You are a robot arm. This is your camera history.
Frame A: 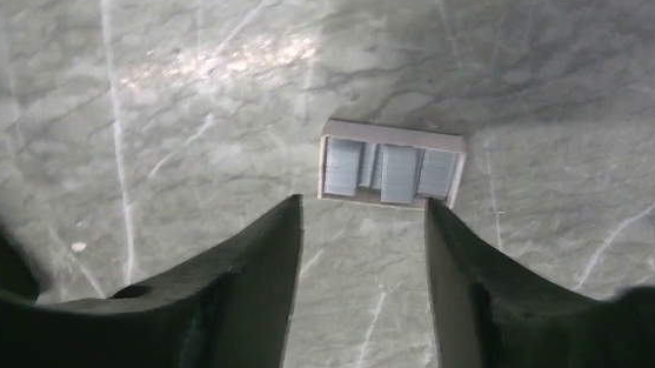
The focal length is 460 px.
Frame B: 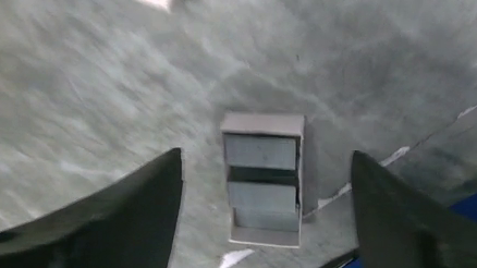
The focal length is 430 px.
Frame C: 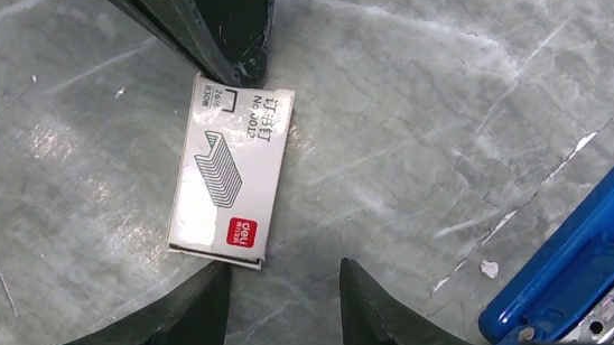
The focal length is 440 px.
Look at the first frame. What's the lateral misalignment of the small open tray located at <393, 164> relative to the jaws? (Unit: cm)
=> right: 1.1 centimetres
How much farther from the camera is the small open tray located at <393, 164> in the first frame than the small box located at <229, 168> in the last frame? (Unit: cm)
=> 3.5 centimetres
